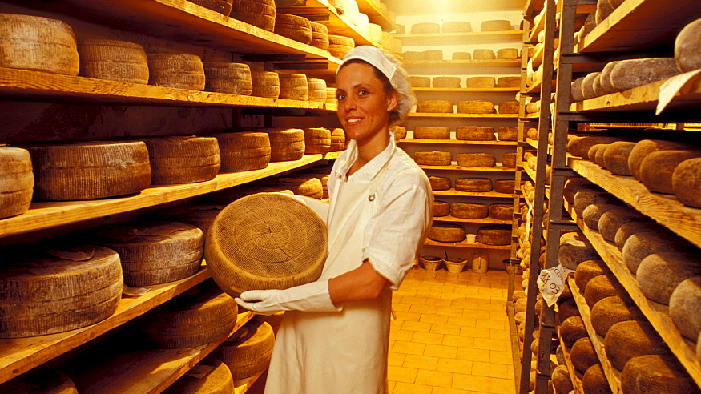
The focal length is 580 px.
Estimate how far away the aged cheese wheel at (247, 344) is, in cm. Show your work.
Opposite edges: (229, 368), (273, 331)
Actual size ≈ 27.0 cm
Size in pixels = sqrt((273 - 229)^2 + (368 - 331)^2) = 57 px
Depth = focal length * actual size / size in pixels = 580 * 27.0 / 57 = 274.7 cm
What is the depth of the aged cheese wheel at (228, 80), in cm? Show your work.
Opposite edges: (205, 77), (251, 79)
Actual size ≈ 19.6 cm
Size in pixels = sqrt((251 - 205)^2 + (79 - 77)^2) = 46 px
Depth = focal length * actual size / size in pixels = 580 * 19.6 / 46 = 247.1 cm
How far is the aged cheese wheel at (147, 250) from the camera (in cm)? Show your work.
Opposite edges: (93, 241), (199, 228)
Actual size ≈ 37.4 cm
Size in pixels = sqrt((199 - 93)^2 + (241 - 228)^2) = 107 px
Depth = focal length * actual size / size in pixels = 580 * 37.4 / 107 = 202.7 cm
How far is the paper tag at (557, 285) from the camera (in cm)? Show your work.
Opposite edges: (566, 267), (547, 305)
Actual size ≈ 18.5 cm
Size in pixels = sqrt((566 - 547)^2 + (305 - 267)^2) = 42 px
Depth = focal length * actual size / size in pixels = 580 * 18.5 / 42 = 255.5 cm
